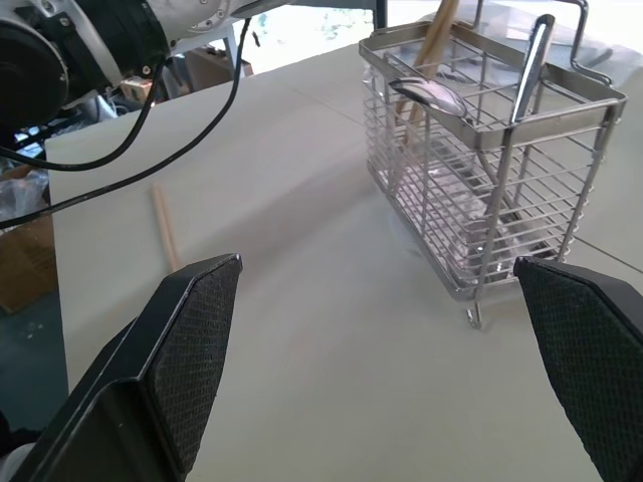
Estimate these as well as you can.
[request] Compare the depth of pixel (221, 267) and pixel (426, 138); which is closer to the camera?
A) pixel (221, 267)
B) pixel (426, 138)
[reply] A
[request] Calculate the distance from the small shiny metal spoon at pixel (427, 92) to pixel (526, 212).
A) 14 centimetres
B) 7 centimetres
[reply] A
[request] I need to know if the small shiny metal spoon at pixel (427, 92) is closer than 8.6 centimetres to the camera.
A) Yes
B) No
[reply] B
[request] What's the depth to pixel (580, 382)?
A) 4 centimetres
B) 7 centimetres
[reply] B
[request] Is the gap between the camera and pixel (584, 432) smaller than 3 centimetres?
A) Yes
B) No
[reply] B
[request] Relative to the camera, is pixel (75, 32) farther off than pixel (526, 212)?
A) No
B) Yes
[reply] A
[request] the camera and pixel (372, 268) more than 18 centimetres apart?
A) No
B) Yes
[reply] B
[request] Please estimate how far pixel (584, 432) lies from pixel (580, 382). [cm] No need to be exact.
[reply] 1 centimetre.
